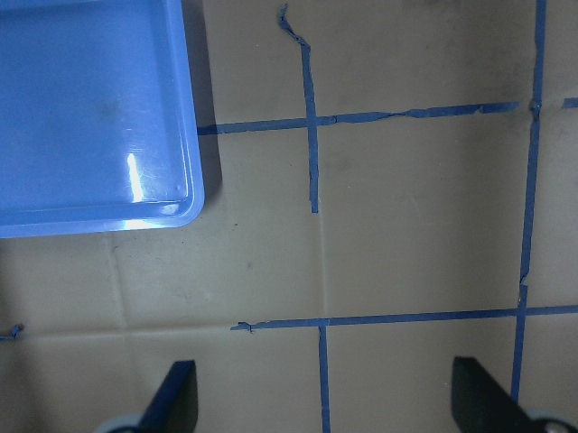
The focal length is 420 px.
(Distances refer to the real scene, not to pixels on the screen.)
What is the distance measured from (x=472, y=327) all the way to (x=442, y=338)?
3.8cm

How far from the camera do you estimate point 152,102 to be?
0.46 m

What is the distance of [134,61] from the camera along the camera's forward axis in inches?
17.57

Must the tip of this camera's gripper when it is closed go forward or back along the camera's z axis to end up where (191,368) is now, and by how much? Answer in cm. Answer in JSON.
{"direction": "back", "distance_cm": 2.0}

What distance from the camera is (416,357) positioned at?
0.52m

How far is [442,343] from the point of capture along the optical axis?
0.52m

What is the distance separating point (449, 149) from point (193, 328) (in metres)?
0.37

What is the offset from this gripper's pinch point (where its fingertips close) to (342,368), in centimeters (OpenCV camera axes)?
(5.4, 13.5, 37.1)

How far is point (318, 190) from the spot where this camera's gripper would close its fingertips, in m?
0.33

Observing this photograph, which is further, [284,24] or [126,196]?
[126,196]

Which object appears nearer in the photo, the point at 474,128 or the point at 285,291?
the point at 474,128

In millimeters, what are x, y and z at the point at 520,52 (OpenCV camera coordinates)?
(237, -169, 431)

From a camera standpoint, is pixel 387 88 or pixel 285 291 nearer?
pixel 387 88

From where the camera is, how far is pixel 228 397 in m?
0.55

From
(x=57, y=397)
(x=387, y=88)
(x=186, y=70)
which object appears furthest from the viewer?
(x=57, y=397)

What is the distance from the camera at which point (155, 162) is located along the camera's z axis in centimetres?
47.3

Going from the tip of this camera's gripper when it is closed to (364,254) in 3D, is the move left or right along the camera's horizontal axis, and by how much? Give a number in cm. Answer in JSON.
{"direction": "right", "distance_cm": 7.4}

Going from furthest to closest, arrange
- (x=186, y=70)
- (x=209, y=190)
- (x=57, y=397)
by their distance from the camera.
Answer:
(x=57, y=397) > (x=209, y=190) > (x=186, y=70)

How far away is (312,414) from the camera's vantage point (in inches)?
21.64

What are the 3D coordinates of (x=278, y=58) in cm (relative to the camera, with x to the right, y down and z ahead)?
(-1.3, -16.6, 44.0)

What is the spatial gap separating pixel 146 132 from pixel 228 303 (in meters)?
0.22

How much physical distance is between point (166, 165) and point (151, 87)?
3.36 inches

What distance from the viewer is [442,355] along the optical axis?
1.712ft

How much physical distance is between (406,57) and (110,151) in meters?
0.34

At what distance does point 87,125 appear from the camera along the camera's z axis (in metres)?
0.47

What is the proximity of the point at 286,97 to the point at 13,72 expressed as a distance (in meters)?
0.30

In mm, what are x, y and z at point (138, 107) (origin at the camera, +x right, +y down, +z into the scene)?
(-166, -119, 458)
